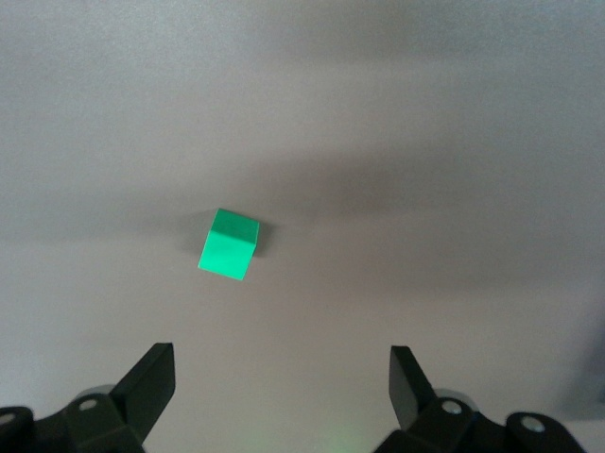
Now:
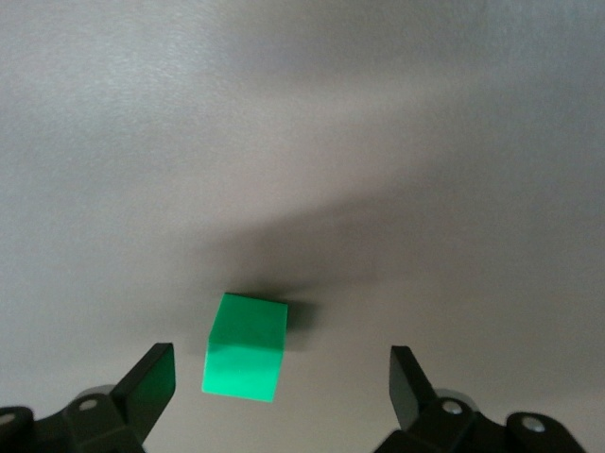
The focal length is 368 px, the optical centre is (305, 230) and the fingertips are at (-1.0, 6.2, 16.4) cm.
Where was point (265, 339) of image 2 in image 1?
[245, 237]
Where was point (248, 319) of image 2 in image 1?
[234, 225]
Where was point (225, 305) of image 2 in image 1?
[219, 215]
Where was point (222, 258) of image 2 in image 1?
[223, 184]
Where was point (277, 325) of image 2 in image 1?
[253, 231]
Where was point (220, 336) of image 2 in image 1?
[216, 232]
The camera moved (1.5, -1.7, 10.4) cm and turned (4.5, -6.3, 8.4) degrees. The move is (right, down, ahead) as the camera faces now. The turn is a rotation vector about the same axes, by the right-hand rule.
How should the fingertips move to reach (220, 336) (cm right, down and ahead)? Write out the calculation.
In image 1: (216, 232)
Lens distortion: small
Corrected for the turn = (216, 232) rotated by (-4.5, 6.3, -8.4) degrees = (261, 270)
Parallax in y = 270 - 336 = -66 px
Pixels from centre = 270 - 230 = 40 px
Depth = (focal length * move down - pixels from centre * move ahead) / parallax = (368 * (-1.7) - 40 * 10.4) / (-66) = (-625.6 - 416) / (-66) = -1041.6 / (-66) = 15.8 cm
Right of the camera = (x - centre x) * depth / focal length = (220 - 305) * 15.8 / 368 = -3.6 cm
Down from the camera = (y - centre y) * depth / focal length = (336 - 230) * 15.8 / 368 = 4.6 cm
Offset = (right, down, depth) - fingertips = (-3.6, 4.6, 15.8) - (-1.0, 6.2, 16.4) = (-2.6, -1.6, -0.6) cm
Would closing now pinch that exact spot? maybe
